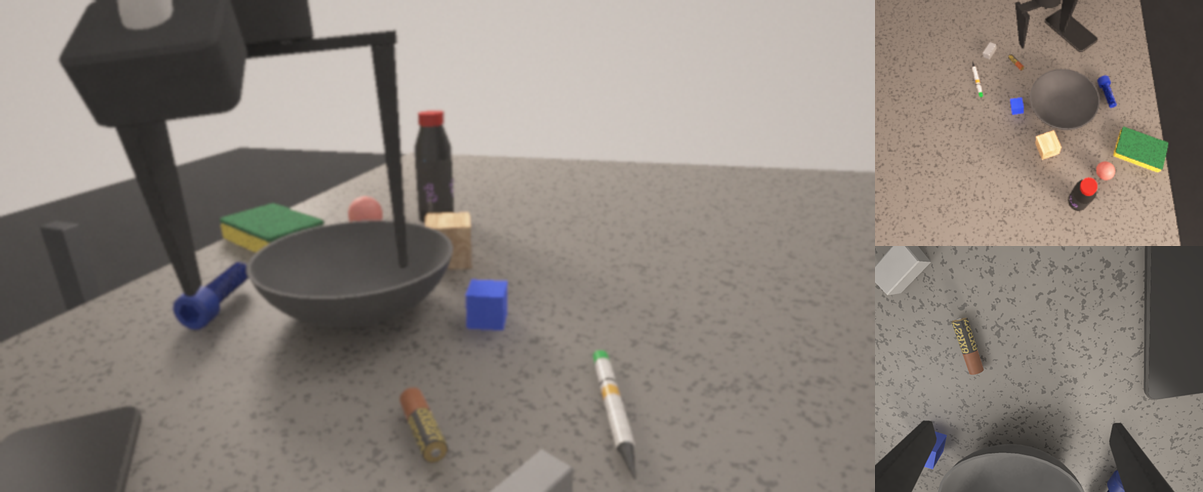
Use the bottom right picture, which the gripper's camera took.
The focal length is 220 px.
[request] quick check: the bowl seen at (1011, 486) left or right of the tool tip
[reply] For the bowl seen at (1011, 486), it's left.
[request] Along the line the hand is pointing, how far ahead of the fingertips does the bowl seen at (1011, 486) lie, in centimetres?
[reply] About 8.8 cm, forward only.
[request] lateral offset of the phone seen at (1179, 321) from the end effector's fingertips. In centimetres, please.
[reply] About 12.4 cm right.
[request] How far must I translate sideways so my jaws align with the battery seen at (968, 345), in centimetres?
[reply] It's 5.3 cm left.
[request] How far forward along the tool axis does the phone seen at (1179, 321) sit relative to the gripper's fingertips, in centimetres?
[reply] 8.0 cm along the approach axis.
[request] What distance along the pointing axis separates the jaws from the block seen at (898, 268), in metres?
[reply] Approximately 0.078 m.
